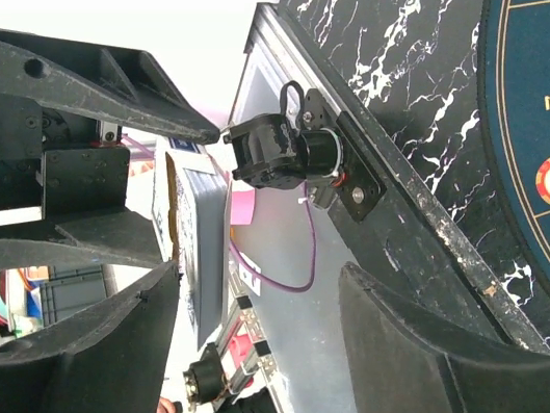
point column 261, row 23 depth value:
0.70 meters.
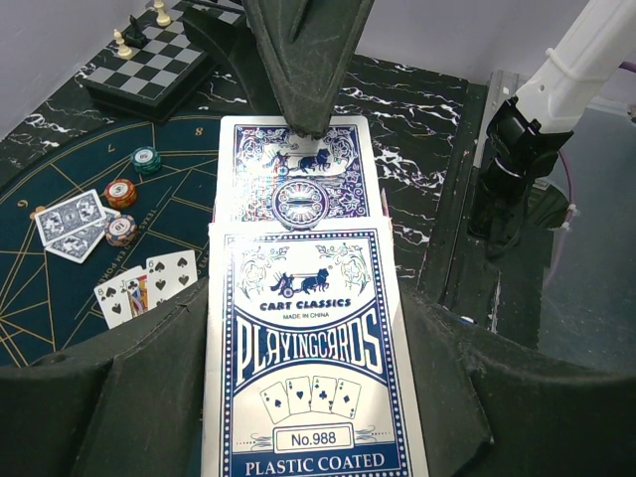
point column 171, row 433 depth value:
0.10 meters.
